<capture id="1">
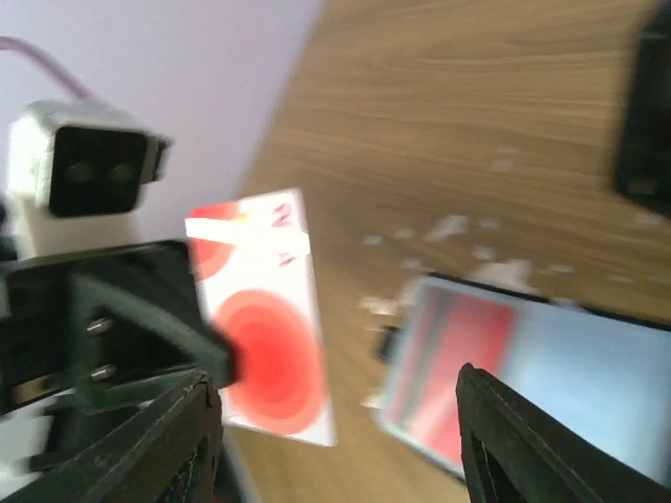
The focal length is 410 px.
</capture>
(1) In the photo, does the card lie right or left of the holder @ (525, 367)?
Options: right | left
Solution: left
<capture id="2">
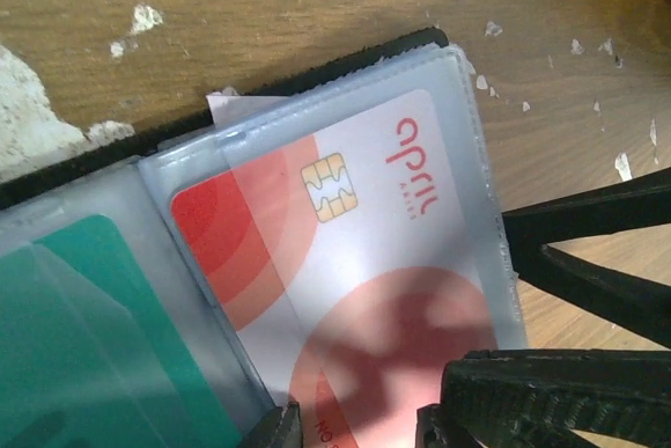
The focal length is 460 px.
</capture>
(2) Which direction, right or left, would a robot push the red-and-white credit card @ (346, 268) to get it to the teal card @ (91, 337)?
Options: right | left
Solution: left
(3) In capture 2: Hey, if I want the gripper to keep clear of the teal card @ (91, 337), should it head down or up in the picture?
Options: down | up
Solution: down
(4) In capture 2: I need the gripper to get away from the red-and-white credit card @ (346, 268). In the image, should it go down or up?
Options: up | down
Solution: down
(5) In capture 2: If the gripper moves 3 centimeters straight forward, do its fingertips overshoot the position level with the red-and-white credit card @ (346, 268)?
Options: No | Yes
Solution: Yes
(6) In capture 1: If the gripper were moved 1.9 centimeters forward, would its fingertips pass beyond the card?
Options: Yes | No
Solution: No
